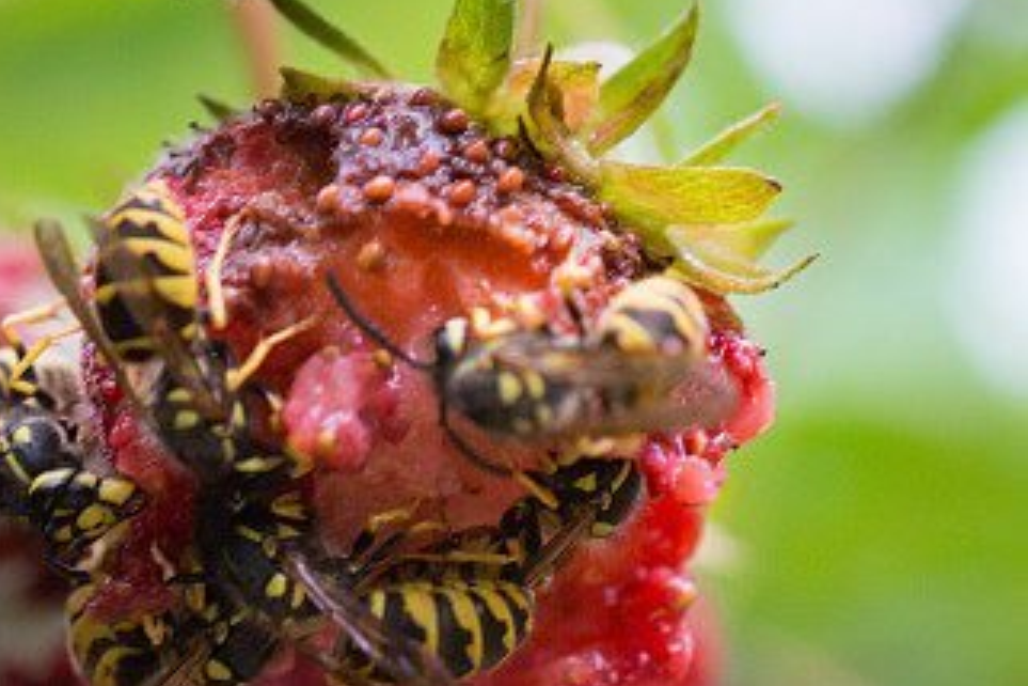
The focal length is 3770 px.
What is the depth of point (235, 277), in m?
0.149
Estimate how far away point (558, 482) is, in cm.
14.4
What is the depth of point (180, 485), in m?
0.148
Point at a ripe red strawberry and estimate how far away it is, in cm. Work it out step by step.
Pixel: (382, 418)
Edge pixels: (254, 110), (670, 681)
Size in pixels = √((670 - 254)² + (681 - 110)²) = 706 px
True size ≈ 2.8 cm
Distance = focal length · true size / size in pixels = 3770 · 2.8 / 706 = 15.0 cm
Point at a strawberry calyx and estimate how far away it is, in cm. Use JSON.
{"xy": [587, 123], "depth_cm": 15.5}
